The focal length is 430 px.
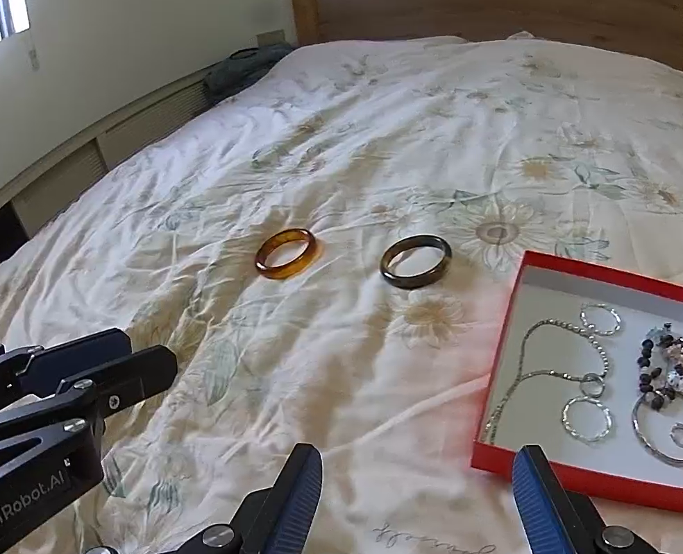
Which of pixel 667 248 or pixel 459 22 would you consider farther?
pixel 459 22

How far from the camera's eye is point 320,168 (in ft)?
2.312

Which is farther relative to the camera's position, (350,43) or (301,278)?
(350,43)

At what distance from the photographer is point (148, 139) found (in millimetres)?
1774

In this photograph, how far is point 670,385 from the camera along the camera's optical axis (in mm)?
261

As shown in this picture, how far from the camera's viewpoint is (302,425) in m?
0.321

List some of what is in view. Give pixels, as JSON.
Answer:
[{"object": "silver chain", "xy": [604, 356]}]

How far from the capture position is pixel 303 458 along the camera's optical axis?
10.9cm

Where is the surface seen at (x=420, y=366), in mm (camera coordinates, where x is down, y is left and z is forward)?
(74, -65, 344)

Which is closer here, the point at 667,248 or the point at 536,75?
the point at 667,248

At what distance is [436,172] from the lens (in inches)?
24.38

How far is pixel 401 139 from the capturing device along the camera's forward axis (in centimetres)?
72.8

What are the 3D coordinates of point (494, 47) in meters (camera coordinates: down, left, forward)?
(-0.816, -0.479, 1.262)

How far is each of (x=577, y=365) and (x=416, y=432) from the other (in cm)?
14.4

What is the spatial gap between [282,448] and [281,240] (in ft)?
0.949

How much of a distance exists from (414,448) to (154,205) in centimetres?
65.5

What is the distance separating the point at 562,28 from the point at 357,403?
179.0cm

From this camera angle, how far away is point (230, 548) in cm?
7.1
